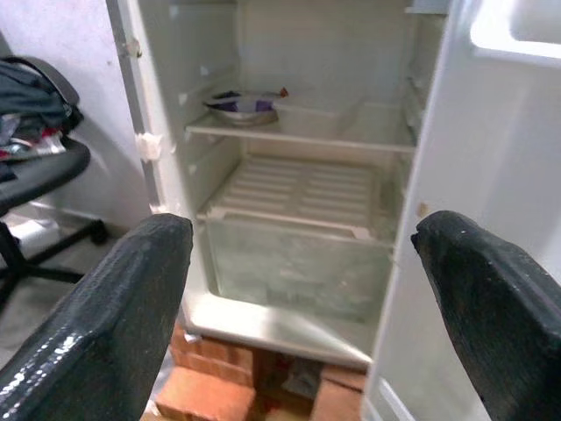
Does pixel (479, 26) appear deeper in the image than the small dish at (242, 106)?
No

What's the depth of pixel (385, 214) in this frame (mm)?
That's 649 millimetres.

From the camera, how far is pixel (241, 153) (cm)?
Looks like 85.2 centimetres.

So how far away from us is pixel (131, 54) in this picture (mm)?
About 464 millimetres.

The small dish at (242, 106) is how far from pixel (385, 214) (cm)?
I get 31.8 centimetres.

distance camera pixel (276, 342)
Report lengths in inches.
I'd estimate 27.4 inches.

